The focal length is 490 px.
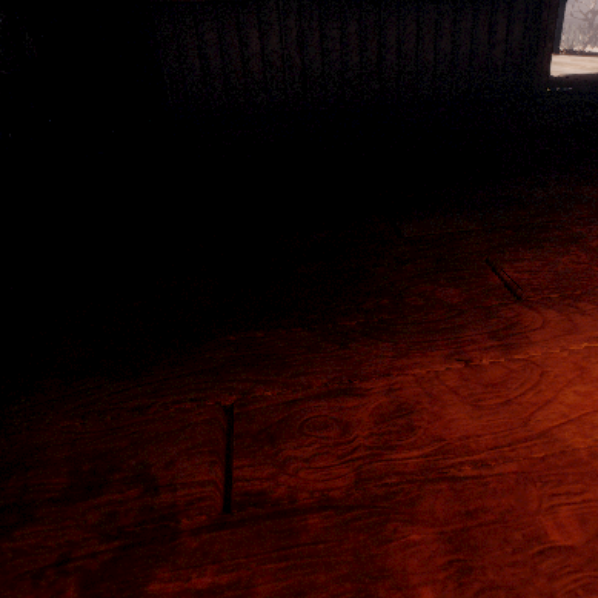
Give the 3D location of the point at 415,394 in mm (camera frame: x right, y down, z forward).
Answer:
(238, 187, 971)

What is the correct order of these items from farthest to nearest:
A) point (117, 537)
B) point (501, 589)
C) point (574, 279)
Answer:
point (574, 279), point (117, 537), point (501, 589)

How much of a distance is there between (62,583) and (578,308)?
1.17 m

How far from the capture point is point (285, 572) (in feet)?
2.31

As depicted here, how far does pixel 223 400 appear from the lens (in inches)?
40.2

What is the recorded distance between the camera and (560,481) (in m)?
0.76

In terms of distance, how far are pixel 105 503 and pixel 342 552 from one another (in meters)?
0.39

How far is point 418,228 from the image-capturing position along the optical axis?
1.68 metres

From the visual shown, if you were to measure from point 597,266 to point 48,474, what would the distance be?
140cm

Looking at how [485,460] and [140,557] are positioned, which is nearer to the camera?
[140,557]

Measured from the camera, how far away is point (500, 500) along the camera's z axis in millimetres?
750

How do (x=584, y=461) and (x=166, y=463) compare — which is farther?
(x=166, y=463)

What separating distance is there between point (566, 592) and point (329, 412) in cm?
46

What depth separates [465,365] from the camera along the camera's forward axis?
103 cm

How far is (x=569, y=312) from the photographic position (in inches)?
45.4

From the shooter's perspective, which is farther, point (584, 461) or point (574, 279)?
point (574, 279)

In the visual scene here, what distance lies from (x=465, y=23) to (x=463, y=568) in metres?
4.12

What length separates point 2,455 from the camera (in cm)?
96

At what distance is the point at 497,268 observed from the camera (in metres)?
1.38

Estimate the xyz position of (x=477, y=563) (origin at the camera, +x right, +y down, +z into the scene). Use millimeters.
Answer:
(249, 361, 675)

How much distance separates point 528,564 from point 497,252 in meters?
0.99

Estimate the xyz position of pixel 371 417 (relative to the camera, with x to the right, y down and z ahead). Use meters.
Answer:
(0.14, 0.22, 0.93)

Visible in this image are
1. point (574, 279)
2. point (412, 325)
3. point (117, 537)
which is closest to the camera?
point (117, 537)
